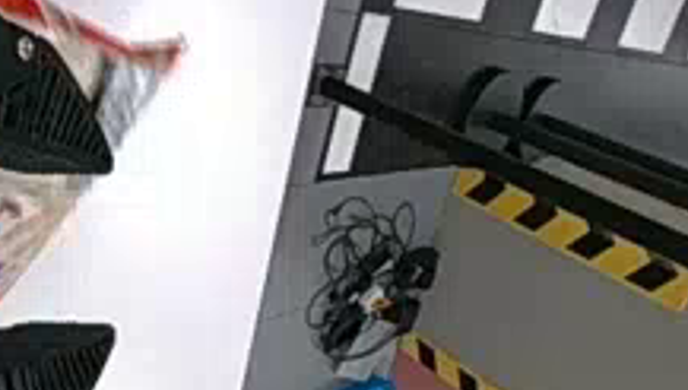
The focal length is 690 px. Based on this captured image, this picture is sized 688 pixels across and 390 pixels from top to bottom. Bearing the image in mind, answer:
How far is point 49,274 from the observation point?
429 millimetres

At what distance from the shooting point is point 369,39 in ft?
5.569

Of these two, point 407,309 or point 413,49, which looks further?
point 407,309

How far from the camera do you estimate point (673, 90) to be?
11.750 feet

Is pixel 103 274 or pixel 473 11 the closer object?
pixel 103 274

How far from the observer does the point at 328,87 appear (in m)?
1.593

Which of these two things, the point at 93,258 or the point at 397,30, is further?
the point at 397,30

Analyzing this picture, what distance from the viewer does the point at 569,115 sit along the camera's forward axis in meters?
2.777

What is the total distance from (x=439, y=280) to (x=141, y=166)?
6.470 feet

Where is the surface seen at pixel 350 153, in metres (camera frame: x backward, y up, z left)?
(-1.825, 0.106, -0.015)

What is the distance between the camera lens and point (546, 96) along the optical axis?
251.7 centimetres

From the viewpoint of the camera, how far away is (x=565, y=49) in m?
2.495

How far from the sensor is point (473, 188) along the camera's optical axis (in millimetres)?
2255

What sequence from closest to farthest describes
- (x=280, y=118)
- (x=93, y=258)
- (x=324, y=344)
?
1. (x=93, y=258)
2. (x=280, y=118)
3. (x=324, y=344)

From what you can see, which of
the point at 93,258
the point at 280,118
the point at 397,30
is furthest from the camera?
the point at 397,30

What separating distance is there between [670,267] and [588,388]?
1.435 ft

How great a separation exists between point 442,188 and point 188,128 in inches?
72.65

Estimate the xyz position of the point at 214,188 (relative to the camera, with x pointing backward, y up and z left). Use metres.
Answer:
(-0.512, 0.004, 0.097)

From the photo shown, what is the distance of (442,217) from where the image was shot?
232.0 centimetres

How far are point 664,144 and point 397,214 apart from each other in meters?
2.409

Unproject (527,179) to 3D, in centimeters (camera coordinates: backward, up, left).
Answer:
(-131.1, 2.8, -34.6)

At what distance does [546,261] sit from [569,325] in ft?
0.659

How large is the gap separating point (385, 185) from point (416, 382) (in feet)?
3.833
